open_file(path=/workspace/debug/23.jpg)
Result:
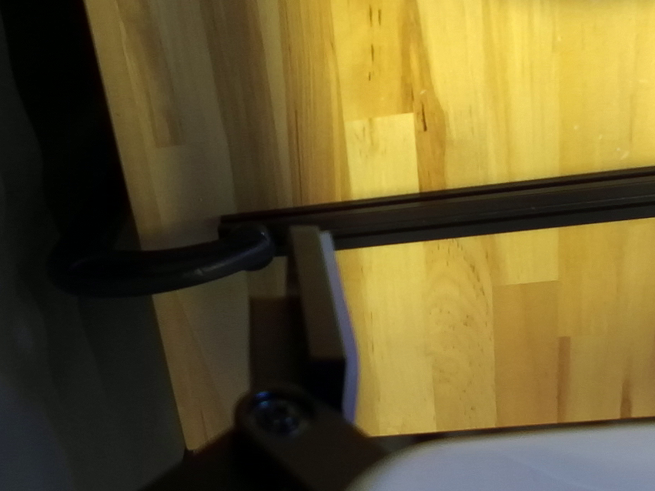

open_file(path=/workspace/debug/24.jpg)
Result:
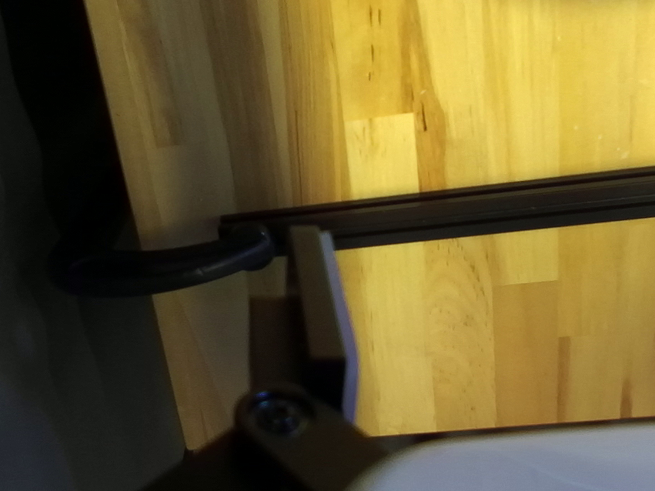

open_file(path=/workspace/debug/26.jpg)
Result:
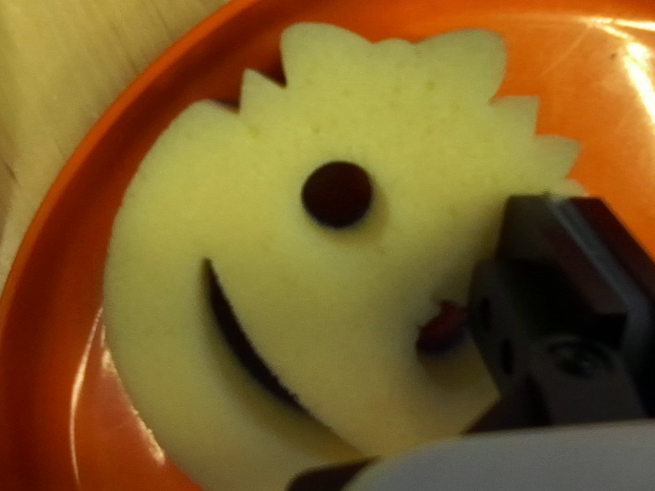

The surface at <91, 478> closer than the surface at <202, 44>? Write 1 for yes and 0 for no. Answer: 0
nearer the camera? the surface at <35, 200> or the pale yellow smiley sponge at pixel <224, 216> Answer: pale yellow smiley sponge at pixel <224, 216>
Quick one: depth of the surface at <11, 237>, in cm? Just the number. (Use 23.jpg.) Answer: 49.3
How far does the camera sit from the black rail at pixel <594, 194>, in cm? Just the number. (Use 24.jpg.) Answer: 43.0
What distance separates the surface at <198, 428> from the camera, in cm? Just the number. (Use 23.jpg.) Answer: 49.4
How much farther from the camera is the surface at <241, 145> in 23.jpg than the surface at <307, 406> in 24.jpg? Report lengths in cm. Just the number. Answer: 31.8
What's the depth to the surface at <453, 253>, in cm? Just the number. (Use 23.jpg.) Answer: 44.6
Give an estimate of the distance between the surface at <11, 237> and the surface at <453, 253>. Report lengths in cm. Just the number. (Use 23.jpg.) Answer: 26.8
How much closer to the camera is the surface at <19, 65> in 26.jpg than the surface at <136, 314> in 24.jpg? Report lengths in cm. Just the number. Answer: 40.3
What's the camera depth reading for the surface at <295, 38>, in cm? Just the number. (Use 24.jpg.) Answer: 40.0
